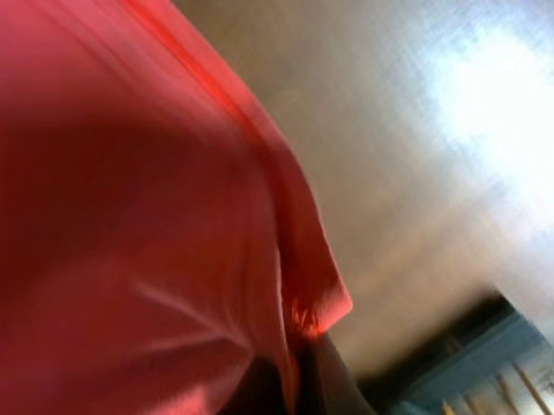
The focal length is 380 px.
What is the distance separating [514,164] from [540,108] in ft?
0.105

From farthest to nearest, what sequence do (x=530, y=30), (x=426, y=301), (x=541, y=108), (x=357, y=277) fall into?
(x=426, y=301) > (x=357, y=277) > (x=541, y=108) > (x=530, y=30)

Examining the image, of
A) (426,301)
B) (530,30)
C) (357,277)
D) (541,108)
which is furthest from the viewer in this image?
(426,301)

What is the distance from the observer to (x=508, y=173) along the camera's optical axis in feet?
0.678

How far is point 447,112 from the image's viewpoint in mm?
182

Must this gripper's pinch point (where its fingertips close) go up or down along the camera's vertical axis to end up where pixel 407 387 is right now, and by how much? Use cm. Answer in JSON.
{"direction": "down", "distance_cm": 10.3}

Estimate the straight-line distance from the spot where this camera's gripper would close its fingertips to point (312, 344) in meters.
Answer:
0.017

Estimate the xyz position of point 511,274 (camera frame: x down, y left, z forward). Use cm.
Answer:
(4.7, -16.5, 25.3)

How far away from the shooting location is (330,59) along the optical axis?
0.162 metres

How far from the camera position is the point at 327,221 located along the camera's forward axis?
0.208 meters

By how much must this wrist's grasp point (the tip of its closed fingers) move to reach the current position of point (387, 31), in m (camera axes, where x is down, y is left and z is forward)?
(-0.111, -0.043, 0.064)

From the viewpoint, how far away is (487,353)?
0.259 m

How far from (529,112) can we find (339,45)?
110 millimetres

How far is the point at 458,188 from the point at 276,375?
0.180 metres

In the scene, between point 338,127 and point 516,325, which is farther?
point 516,325

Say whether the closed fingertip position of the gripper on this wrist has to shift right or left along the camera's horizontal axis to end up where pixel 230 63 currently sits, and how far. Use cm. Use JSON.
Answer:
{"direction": "left", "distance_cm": 2.4}

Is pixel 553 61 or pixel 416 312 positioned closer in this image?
pixel 553 61

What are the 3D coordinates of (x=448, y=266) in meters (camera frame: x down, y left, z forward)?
(0.039, -0.113, 0.240)

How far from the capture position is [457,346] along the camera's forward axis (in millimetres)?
266

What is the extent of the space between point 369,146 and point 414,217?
5.7cm

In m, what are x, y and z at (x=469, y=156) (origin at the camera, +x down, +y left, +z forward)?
(-0.028, -0.104, 0.197)

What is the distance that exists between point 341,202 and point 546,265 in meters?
0.169

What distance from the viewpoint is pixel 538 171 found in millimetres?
208

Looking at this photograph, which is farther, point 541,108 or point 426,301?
point 426,301

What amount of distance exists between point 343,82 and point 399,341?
0.654 ft

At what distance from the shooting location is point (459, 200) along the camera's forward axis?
0.212 meters

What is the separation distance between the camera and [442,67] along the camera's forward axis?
170 millimetres
